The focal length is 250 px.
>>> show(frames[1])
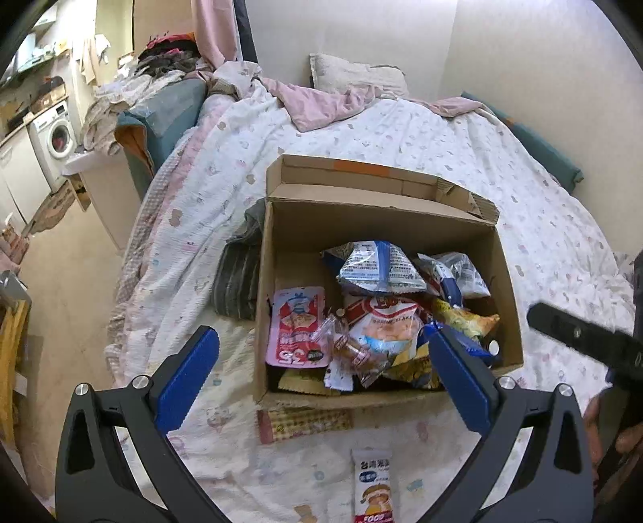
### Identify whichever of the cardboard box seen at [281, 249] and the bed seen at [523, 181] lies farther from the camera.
the bed

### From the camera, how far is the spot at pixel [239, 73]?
60.9 cm

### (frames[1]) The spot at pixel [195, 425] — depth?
19.3 cm

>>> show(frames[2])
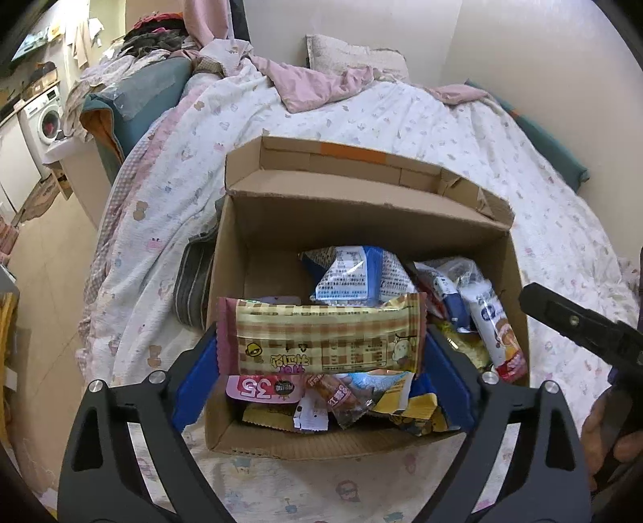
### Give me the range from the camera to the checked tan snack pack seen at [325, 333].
9.9 cm

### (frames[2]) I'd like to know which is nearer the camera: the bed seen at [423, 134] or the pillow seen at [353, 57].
the bed

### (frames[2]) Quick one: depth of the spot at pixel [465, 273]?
21.6 cm

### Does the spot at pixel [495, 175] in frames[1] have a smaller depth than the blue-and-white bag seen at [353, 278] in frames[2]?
no

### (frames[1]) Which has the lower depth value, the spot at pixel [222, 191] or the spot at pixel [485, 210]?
the spot at pixel [485, 210]

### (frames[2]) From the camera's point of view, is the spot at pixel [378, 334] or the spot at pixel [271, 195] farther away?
the spot at pixel [271, 195]

